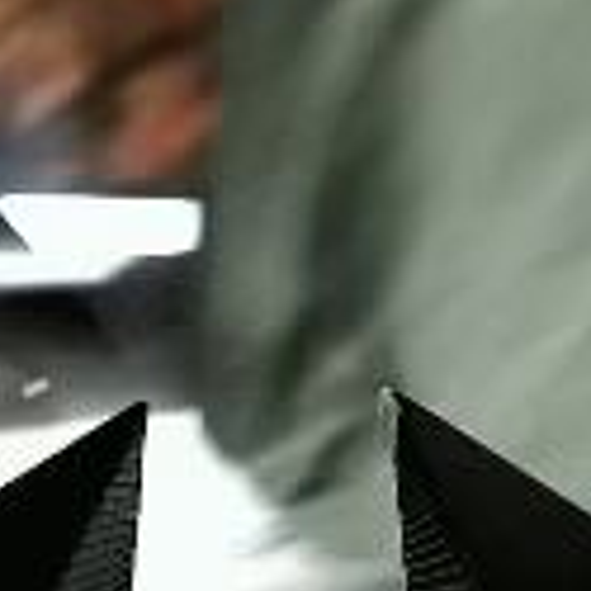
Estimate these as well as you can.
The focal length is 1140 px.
the surface at column 394, row 30 range from camera (mm) = 161
the surface at column 309, row 446 camera range (mm) = 229
depth of the surface at column 200, row 479 (mm) = 220
d(the surface at column 134, row 304, the surface at column 432, row 219) (mm) = 54
the surface at column 484, row 49 depth (mm) = 171
